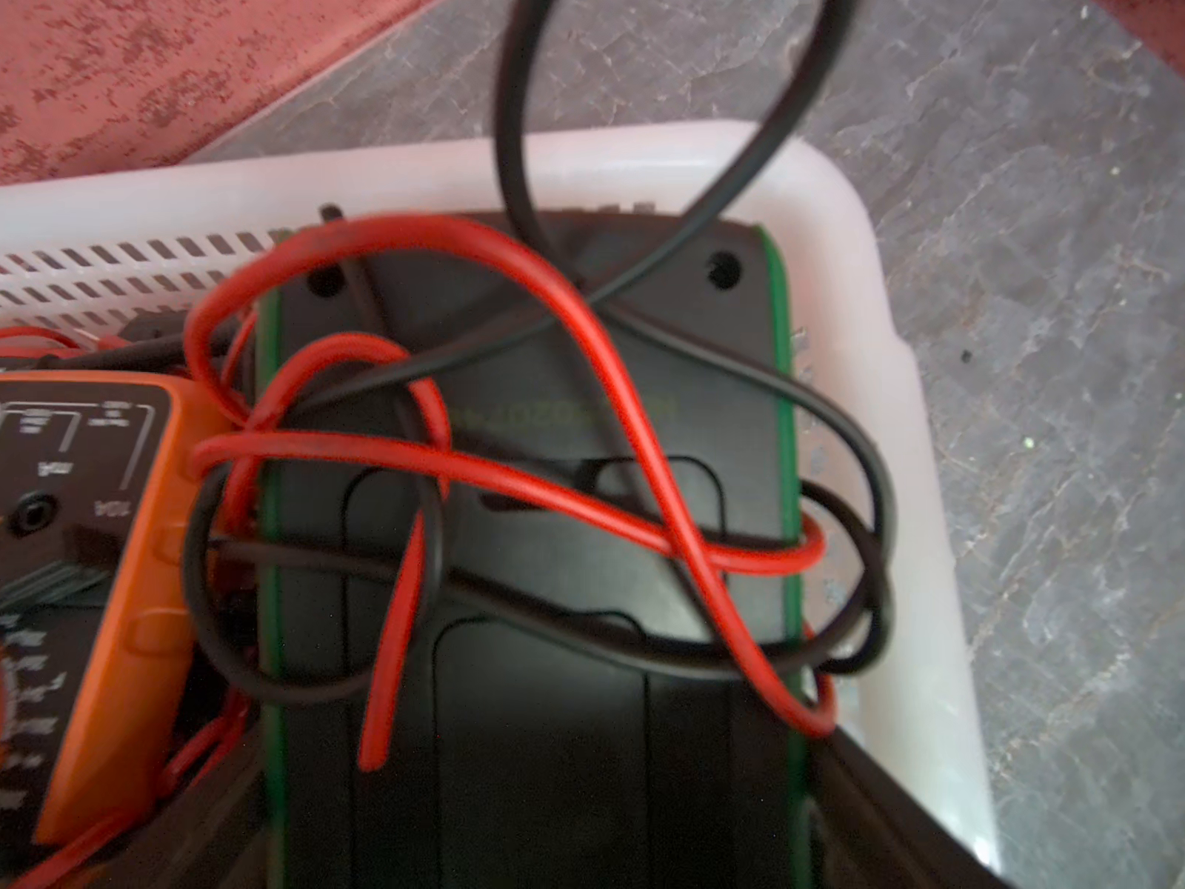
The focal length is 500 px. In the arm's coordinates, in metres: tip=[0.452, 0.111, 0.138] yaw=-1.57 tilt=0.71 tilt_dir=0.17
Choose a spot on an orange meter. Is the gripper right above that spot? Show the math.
Orange meter: at (9, 724)
Spot straight below the gripper: (544, 720)
Error right in the image ≈ -0.099 m
Error up in the image ≈ -0.001 m
Image right, in the arm's axes = (cos(yaw), sin(yaw)) = (cos(-1.57), sin(-1.57)) = (0.001, -1.000)
Image up, in the arm's axes = (-sin(yaw), cos(yaw)) = (1.000, 0.001)
Move = error right × image right + error up × image up = -0.099 × (0.001, -1.000) + (-0.001) × (1.000, 0.001) = (-0.001, 0.099) m
New position = tip + move = (0.452, 0.111) + (-0.001, 0.099) = (0.451, 0.210) m
Distance to move = √((-0.001)² + 0.099²) = 0.099 m
Lined up (within 0.02 m)? 0.099 ≥ 0.02, so no
